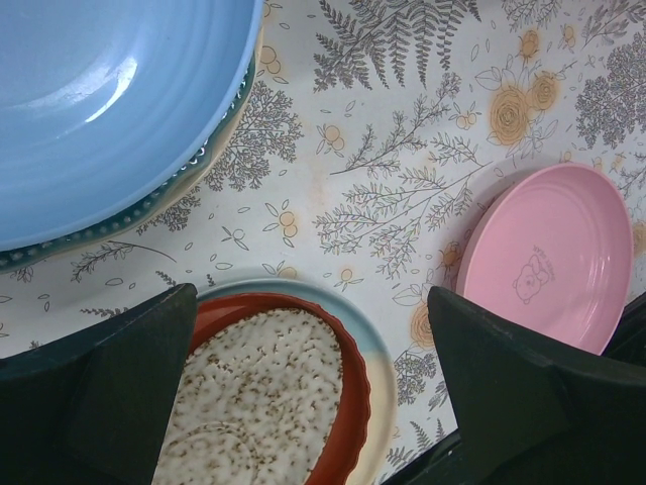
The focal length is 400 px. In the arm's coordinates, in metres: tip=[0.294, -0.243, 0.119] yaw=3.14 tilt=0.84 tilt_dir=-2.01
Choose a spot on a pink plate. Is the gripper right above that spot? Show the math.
Pink plate: pixel (548, 258)
Where the gripper would land: (242, 254)
Gap right in the image ≈ 0.268 m
Gap up in the image ≈ -0.019 m
Image right, in the arm's axes = (cos(yaw), sin(yaw)) = (cos(3.14), sin(3.14)) = (-1.000, 0.002)
Image up, in the arm's axes = (-sin(yaw), cos(yaw)) = (-0.002, -1.000)
Move = gap right * image right + gap up * image up = 0.268 * (-1.000, 0.002) + (-0.019) * (-0.002, -1.000) = (-0.268, 0.020) m
Goal = tip + move = (0.294, -0.243) + (-0.268, 0.020) = (0.026, -0.223) m
Distance to move = sqrt((-0.268)^2 + 0.020^2) = 0.269 m
Lined up (within 0.02 m)? 0.269 >= 0.02, so no
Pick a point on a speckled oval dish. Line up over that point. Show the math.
Speckled oval dish: pixel (353, 457)
Where the gripper would land: (242, 254)
Gap right in the image ≈ 0.065 m
Gap up in the image ≈ -0.137 m
Image right, in the arm's axes = (cos(yaw), sin(yaw)) = (cos(3.14), sin(3.14)) = (-1.000, 0.002)
Image up, in the arm's axes = (-sin(yaw), cos(yaw)) = (-0.002, -1.000)
Move = gap right * image right + gap up * image up = 0.065 * (-1.000, 0.002) + (-0.137) * (-0.002, -1.000) = (-0.065, 0.137) m
Goal = tip + move = (0.294, -0.243) + (-0.065, 0.137) = (0.229, -0.106) m
Distance to move = sqrt((-0.065)^2 + 0.137^2) = 0.152 m
Already lined up (within 0.02 m)? 0.152 >= 0.02, so no
